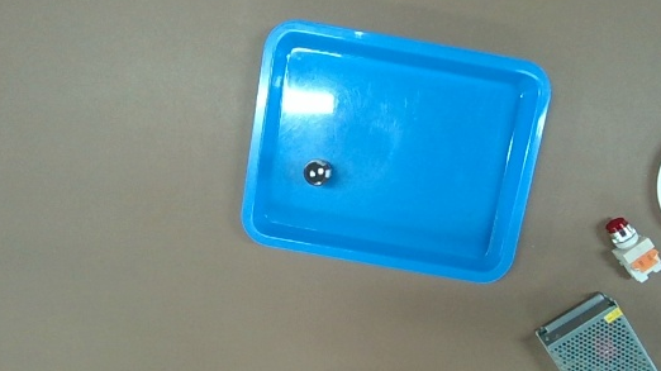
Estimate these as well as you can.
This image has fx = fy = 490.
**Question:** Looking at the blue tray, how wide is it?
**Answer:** Approx. 33.4 cm

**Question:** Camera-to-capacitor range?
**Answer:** Approx. 56.0 cm

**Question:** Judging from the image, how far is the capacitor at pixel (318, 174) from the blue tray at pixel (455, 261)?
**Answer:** Approx. 20.1 cm

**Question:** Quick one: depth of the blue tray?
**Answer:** Approx. 61.0 cm

